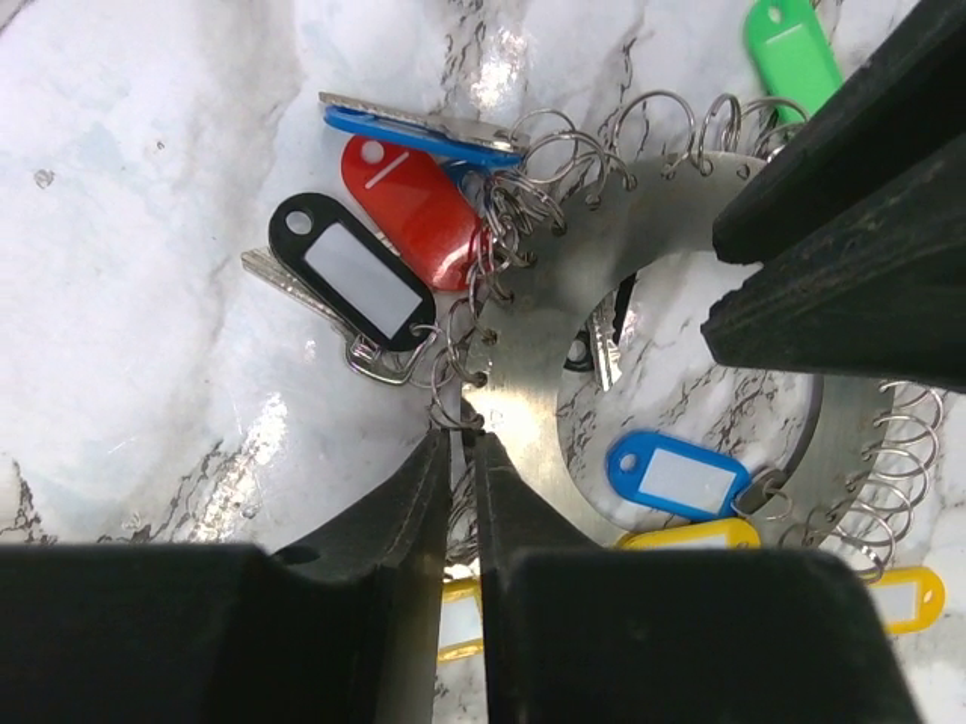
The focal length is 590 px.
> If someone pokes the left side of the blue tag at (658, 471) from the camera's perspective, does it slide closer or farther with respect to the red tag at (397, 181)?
farther
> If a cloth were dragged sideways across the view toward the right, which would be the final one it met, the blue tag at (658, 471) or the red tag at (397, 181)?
the blue tag
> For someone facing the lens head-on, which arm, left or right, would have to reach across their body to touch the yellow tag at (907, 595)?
right
